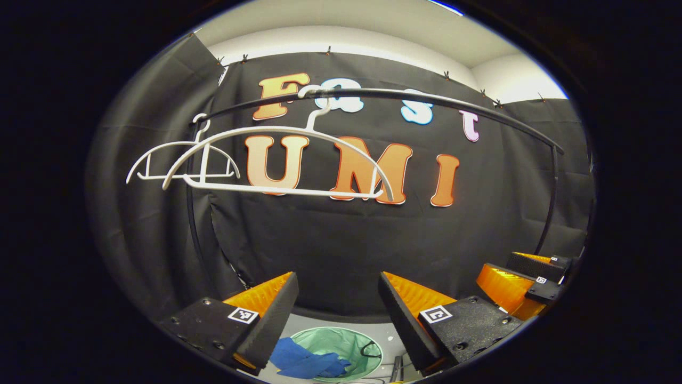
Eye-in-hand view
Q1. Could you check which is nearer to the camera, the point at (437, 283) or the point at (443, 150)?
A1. point at (443, 150)

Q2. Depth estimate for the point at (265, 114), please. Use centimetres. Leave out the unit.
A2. 66.5

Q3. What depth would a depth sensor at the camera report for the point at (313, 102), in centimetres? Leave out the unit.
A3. 66.7

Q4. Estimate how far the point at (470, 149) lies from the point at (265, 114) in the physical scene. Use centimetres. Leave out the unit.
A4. 106.3

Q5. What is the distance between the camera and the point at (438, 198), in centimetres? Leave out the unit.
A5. 74.9

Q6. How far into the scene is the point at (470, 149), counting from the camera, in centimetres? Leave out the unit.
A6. 69.2

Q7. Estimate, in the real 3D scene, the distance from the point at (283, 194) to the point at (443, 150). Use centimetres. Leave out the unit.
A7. 80.7

